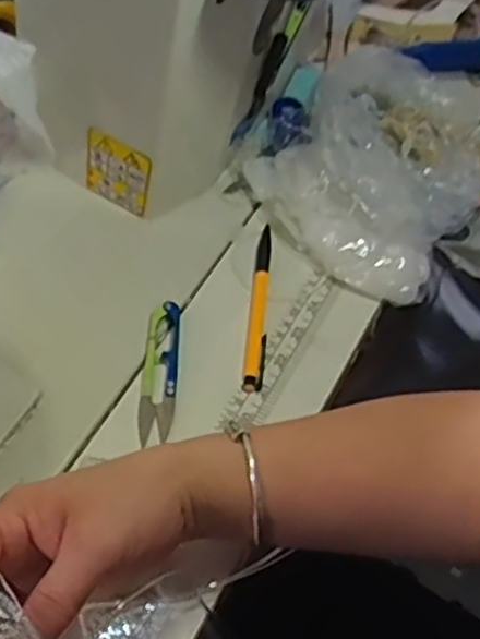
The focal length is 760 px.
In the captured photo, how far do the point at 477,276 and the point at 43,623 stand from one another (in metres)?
0.423

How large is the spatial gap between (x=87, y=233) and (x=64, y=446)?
0.557ft

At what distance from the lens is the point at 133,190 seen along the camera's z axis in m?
0.534

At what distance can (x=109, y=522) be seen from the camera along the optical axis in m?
0.315

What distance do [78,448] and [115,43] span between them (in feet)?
0.790

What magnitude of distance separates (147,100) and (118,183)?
3.15 inches

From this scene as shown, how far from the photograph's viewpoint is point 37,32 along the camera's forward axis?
46.8cm

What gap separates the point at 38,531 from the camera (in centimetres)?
31.9

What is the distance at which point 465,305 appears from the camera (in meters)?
0.629

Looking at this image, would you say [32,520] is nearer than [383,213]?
Yes

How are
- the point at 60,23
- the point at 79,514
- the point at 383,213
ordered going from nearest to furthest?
the point at 79,514 < the point at 60,23 < the point at 383,213

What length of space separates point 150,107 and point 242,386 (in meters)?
0.182

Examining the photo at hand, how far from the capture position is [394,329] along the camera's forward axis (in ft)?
2.074

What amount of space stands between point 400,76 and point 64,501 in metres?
0.388

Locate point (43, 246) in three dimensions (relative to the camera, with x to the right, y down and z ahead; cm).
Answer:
(-14.0, -5.1, 52.9)

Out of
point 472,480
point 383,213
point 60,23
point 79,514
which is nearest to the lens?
point 79,514

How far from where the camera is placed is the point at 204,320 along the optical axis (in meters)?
0.508

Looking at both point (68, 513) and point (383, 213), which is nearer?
point (68, 513)

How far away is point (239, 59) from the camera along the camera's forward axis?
0.493 metres

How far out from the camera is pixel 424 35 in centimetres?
70.9

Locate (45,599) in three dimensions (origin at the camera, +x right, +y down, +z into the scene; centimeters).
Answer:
(-8.2, 11.8, 30.3)

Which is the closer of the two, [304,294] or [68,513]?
[68,513]

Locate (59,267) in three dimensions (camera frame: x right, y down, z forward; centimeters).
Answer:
(-12.9, -3.6, 53.0)
